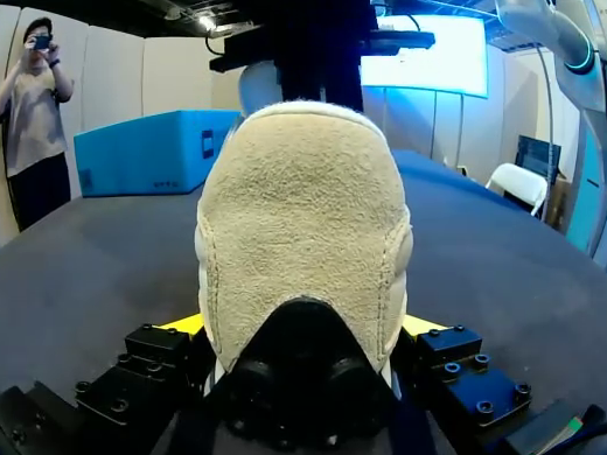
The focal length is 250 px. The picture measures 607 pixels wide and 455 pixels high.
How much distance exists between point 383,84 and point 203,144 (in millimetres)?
1825

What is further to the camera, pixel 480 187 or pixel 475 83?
pixel 475 83

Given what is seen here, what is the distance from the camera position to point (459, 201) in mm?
372

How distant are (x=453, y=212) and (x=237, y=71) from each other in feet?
8.661

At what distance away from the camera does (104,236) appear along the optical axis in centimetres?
23.6

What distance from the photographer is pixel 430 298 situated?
16.3 centimetres

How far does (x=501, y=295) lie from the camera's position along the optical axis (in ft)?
0.504

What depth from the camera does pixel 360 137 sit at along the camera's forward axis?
7.2 centimetres

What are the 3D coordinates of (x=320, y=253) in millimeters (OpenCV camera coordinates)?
(5, 8, 72)

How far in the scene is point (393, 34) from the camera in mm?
101

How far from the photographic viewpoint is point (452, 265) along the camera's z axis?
0.201 meters

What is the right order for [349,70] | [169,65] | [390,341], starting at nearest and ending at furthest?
[390,341] → [349,70] → [169,65]

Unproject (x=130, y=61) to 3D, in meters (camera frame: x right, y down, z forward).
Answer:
(-1.694, -1.595, 1.531)

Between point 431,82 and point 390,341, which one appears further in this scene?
point 431,82

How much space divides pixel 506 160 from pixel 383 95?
1.491 m

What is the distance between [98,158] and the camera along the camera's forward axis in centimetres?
34.4

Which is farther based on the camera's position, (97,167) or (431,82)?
(431,82)

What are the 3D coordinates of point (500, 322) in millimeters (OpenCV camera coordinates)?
(144, 71, 128)

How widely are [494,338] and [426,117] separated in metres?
2.285

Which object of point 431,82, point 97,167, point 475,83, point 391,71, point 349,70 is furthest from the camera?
point 391,71

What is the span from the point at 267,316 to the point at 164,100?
2.760 meters

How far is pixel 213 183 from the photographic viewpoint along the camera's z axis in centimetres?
7.6

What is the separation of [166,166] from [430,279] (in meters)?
0.404
